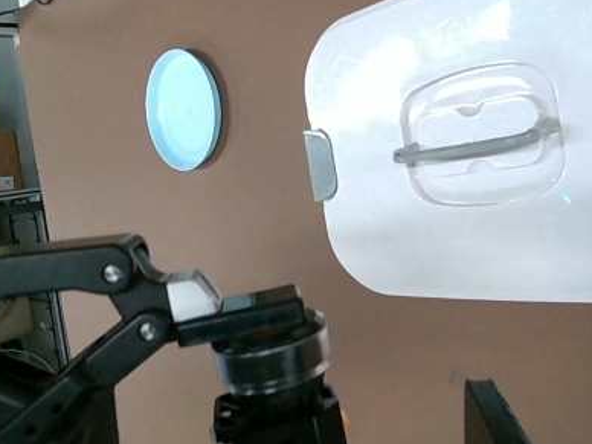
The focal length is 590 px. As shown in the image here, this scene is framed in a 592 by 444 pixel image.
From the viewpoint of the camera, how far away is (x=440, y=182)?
0.446 metres

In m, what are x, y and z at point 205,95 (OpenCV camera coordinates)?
(-0.131, -0.185, 0.858)

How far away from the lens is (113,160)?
43.32 inches

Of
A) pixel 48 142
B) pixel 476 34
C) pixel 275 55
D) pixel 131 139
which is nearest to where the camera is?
pixel 476 34

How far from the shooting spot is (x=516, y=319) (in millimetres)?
582

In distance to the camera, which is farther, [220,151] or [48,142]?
[48,142]

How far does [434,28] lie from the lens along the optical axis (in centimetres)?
42.3

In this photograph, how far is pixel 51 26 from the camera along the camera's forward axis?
119.2cm

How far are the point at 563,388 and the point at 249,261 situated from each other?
45.5 cm

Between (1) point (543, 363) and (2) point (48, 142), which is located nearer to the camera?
(1) point (543, 363)

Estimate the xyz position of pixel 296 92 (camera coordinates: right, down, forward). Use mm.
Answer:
(1, -164, 738)

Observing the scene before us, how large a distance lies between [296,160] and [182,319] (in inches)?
23.89

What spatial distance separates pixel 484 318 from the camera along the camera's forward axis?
606 mm

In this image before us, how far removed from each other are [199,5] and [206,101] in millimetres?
141

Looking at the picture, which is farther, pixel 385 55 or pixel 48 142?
pixel 48 142

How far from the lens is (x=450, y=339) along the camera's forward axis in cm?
64.0

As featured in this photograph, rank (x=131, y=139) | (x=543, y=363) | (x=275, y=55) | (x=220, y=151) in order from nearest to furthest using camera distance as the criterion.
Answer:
(x=543, y=363) → (x=275, y=55) → (x=220, y=151) → (x=131, y=139)

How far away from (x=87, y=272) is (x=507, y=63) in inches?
12.85

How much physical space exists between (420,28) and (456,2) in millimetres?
35

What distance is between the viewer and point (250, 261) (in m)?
0.863

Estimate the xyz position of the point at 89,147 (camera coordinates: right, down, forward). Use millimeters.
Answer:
(-399, -147, 1159)

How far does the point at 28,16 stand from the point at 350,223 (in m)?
1.059

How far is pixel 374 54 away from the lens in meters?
0.466
